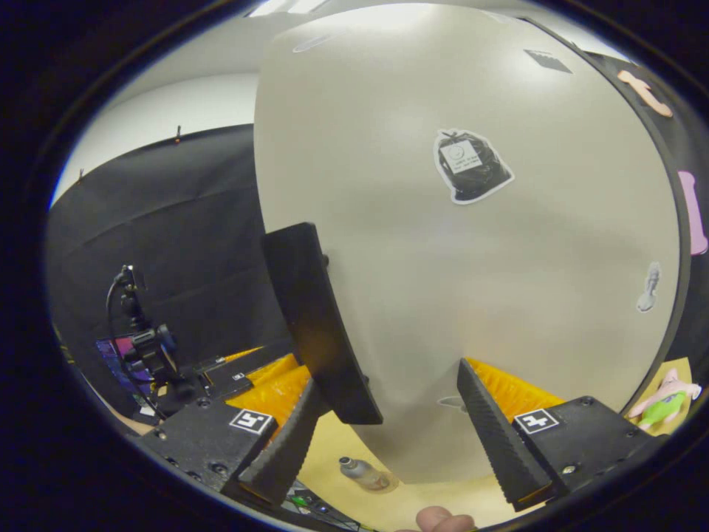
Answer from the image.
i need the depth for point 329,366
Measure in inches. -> It's roughly 4.2 inches from the lens.
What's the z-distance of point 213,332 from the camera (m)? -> I'd say 0.775 meters.
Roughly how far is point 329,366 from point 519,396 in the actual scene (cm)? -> Around 9.4 centimeters.
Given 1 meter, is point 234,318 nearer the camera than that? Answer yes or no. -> yes
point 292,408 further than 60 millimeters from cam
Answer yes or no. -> yes
